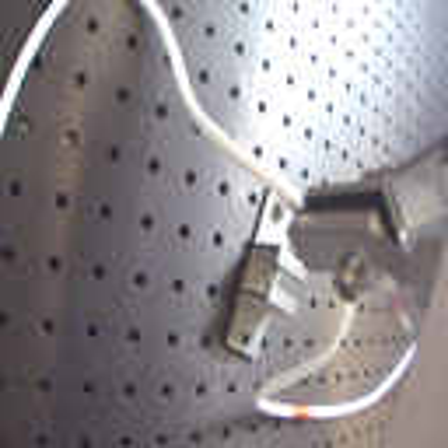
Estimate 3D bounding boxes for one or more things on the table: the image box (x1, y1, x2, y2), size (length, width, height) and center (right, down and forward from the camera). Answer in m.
1. gray metal bracket: [228, 192, 304, 357], [0.084, 0.030, 0.029], [0.031, 0.027, 0.242] m

